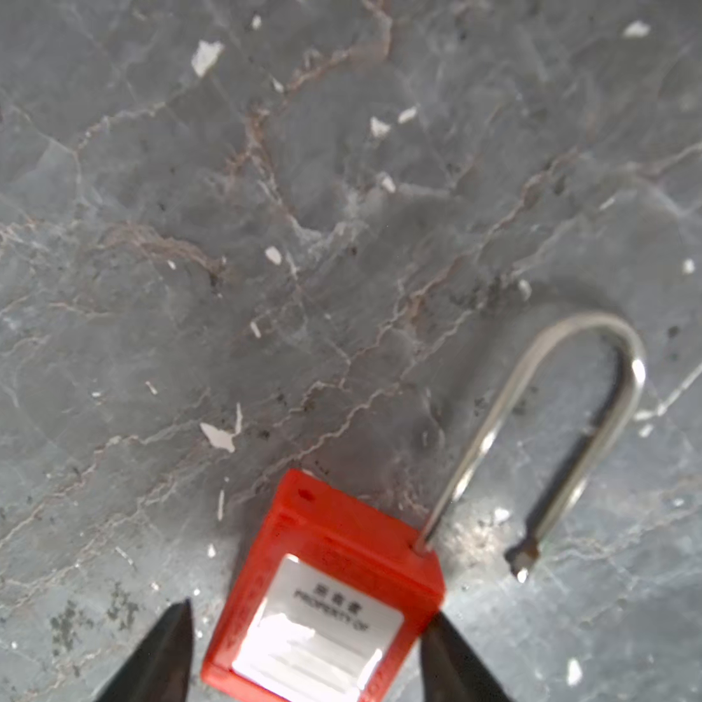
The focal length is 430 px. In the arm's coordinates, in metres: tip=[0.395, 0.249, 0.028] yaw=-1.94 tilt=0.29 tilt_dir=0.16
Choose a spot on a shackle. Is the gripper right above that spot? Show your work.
Shackle: at (618, 329)
Where the gripper would land: (300, 627)
Gap right in the image ~ 0.065 m
Gap up in the image ~ 0.060 m
Image right, in the arm's axes = (cos(yaw), sin(yaw)) = (cos(-1.94), sin(-1.94)) = (-0.361, -0.933)
Image up, in the arm's axes = (-sin(yaw), cos(yaw)) = (0.933, -0.361)
Move = gap right * image right + gap up * image up = 0.065 * (-0.361, -0.933) + 0.060 * (0.933, -0.361) = (0.033, -0.082) m
New position = tip + move = (0.395, 0.249) + (0.033, -0.082) = (0.428, 0.167) m
Length of the move = sqrt(0.033**2 + (-0.082)**2) = 0.088 m
Lined up (within 0.02 m)? 0.088 >= 0.02, so no
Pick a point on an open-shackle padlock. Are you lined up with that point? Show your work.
Open-shackle padlock: at (338, 592)
Where the gripper would land: (300, 627)
Gap right in the image ~ 0.008 m
Gap up in the image ~ 0.010 m
Image right, in the arm's axes = (cos(yaw), sin(yaw)) = (cos(-1.94), sin(-1.94)) = (-0.361, -0.933)
Image up, in the arm's axes = (-sin(yaw), cos(yaw)) = (0.933, -0.361)
Move = gap right * image right + gap up * image up = 0.008 * (-0.361, -0.933) + 0.010 * (0.933, -0.361) = (0.006, -0.011) m
New position = tip + move = (0.395, 0.249) + (0.006, -0.011) = (0.401, 0.238) m
Length of the move = sqrt(0.006**2 + (-0.011)**2) = 0.013 m
Lined up (within 0.02 m)? 0.013 < 0.02, so yes
